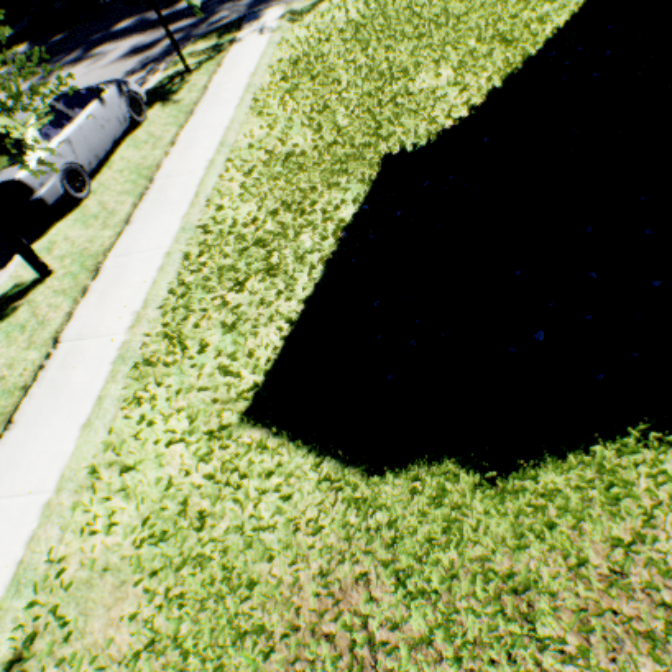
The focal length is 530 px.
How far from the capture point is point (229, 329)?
7.07 metres

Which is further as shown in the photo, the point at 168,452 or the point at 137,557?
the point at 168,452

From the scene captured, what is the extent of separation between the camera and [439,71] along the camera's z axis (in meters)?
9.56

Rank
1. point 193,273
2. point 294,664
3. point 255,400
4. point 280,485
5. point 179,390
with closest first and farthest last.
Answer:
1. point 294,664
2. point 280,485
3. point 255,400
4. point 179,390
5. point 193,273

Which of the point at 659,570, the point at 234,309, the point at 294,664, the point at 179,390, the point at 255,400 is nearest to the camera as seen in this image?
the point at 659,570

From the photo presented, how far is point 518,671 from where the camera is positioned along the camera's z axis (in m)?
3.45

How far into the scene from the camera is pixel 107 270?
8877mm

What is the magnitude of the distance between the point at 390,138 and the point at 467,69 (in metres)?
2.11

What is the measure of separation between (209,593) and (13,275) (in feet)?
23.8

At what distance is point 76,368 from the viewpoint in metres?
7.52

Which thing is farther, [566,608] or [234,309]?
[234,309]

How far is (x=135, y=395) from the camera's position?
6.94 meters

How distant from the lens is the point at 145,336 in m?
7.59

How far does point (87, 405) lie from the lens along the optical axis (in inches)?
275

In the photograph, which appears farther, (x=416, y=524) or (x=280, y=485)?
(x=280, y=485)

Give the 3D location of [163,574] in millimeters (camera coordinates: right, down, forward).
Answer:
(-1554, 2158, 5331)

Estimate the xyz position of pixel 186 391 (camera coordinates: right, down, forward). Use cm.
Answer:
(-175, 62, 664)

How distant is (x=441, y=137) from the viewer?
312 inches

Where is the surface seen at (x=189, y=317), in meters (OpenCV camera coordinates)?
(-2.00, -0.30, 7.60)

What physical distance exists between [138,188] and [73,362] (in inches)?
170

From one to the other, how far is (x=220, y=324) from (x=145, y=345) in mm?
1081

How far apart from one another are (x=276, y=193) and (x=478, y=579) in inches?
273

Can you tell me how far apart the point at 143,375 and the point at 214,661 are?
11.5 feet
